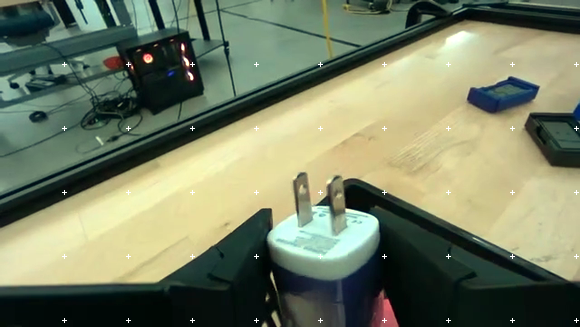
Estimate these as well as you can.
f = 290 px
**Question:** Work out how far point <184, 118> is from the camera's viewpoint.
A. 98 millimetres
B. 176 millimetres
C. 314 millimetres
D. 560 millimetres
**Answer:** C

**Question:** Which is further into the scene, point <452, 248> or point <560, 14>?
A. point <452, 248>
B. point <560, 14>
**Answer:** B

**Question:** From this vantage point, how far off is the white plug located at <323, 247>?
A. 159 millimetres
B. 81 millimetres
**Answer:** B

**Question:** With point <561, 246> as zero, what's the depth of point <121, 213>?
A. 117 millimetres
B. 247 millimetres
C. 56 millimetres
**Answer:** C

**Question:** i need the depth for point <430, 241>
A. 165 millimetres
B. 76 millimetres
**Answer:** B

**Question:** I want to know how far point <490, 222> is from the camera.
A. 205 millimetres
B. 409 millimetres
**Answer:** A

